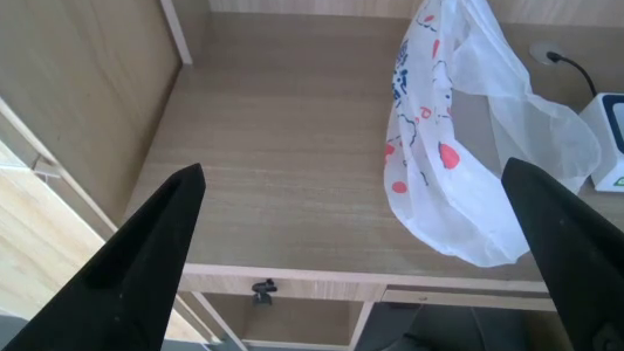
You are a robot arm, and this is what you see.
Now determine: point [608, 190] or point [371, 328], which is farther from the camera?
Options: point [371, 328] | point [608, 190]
point [371, 328]
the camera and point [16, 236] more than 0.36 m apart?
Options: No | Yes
Yes
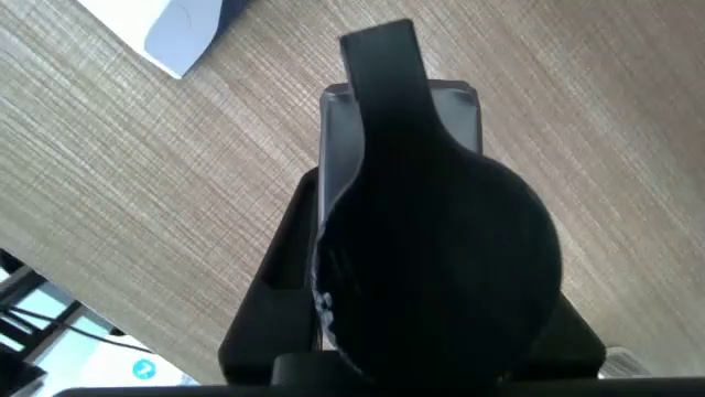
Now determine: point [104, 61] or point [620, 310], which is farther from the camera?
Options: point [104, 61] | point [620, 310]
point [620, 310]
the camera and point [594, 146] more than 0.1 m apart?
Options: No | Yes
Yes
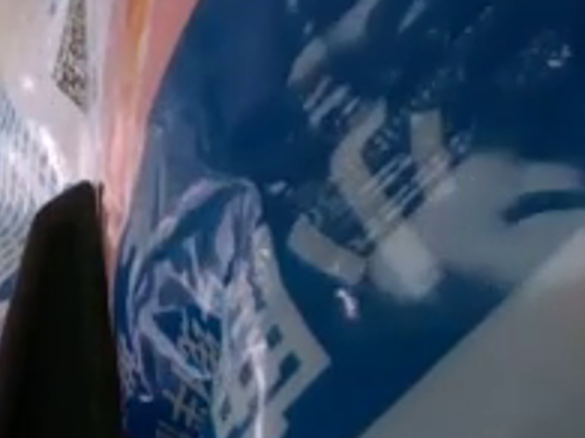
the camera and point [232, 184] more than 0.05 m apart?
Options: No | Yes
Yes
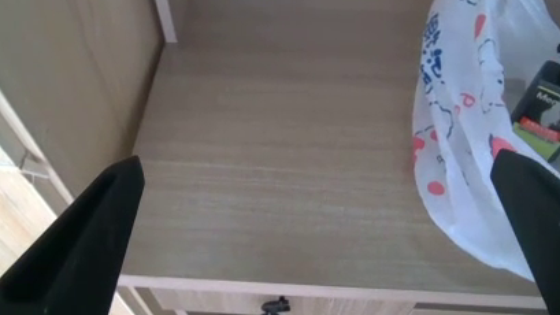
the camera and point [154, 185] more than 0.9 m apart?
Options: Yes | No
No
